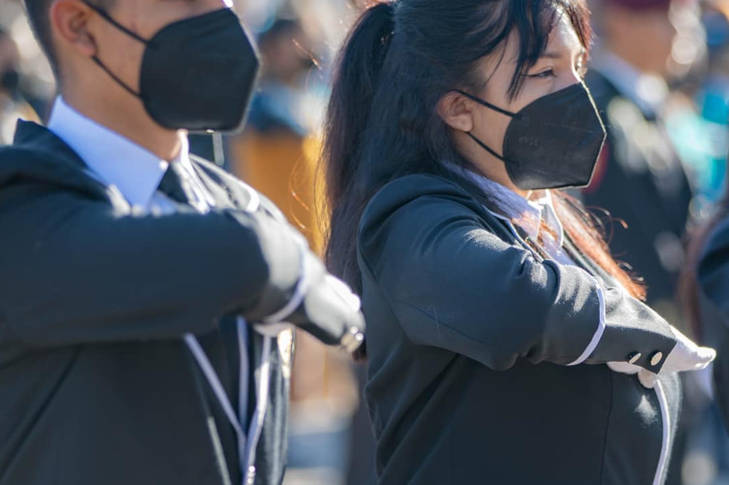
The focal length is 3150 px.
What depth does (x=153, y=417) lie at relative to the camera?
4.18 meters

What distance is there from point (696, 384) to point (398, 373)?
990 centimetres

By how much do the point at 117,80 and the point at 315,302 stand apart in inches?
16.6

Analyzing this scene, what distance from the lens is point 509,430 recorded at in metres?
4.89

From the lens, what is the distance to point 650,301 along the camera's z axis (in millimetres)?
9849

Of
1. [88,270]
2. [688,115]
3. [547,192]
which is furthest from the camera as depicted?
[688,115]

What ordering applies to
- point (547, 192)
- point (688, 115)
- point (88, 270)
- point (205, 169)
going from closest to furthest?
1. point (88, 270)
2. point (205, 169)
3. point (547, 192)
4. point (688, 115)

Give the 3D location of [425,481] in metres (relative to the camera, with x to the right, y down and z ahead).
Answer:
(0.09, 0.37, 4.91)

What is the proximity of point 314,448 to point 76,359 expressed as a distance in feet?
46.4

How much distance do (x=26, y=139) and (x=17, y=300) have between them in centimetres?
36

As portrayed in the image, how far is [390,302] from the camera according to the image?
16.1 ft

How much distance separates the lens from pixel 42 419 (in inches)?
164

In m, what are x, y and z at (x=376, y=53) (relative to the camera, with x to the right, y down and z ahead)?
(0.02, -0.33, 5.45)

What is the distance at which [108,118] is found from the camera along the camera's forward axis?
4342 millimetres

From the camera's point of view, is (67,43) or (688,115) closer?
(67,43)

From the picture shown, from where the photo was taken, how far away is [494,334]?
15.1ft

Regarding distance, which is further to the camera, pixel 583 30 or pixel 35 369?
pixel 583 30

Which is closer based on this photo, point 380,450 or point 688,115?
point 380,450

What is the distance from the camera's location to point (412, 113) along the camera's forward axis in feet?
16.9

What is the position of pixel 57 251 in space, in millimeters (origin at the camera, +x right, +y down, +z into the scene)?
(-385, 12, 3965)

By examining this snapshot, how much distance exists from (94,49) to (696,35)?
46.5 feet

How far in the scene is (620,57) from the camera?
1120 cm

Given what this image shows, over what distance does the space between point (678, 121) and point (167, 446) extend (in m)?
13.0
